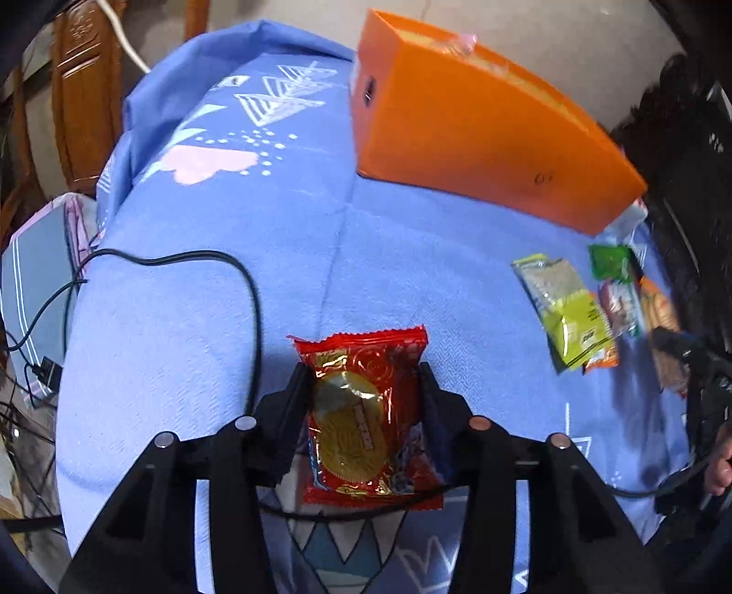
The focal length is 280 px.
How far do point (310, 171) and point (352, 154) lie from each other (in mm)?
46

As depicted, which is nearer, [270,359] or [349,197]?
[270,359]

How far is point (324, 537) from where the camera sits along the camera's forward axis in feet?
0.333

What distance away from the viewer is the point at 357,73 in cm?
23.2

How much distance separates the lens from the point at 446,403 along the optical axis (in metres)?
0.084

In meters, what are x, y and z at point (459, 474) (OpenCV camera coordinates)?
(0.025, 0.045, 0.060)

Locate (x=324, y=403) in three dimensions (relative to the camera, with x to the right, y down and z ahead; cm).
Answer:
(-1.5, 4.0, 10.4)

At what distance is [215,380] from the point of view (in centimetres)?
12.5

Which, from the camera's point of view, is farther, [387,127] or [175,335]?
[387,127]

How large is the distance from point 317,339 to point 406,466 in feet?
0.259

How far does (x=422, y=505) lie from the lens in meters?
0.095

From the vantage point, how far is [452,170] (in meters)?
0.200

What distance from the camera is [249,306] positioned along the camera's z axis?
14.5 centimetres

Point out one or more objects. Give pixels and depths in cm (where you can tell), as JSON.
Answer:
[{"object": "black cable", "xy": [206, 255]}, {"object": "red snack packet", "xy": [361, 421], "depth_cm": 10.0}]

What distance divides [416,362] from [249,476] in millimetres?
76

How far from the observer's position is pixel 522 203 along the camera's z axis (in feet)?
0.766

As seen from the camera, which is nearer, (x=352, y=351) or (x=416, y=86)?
(x=352, y=351)

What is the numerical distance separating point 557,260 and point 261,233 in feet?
0.808
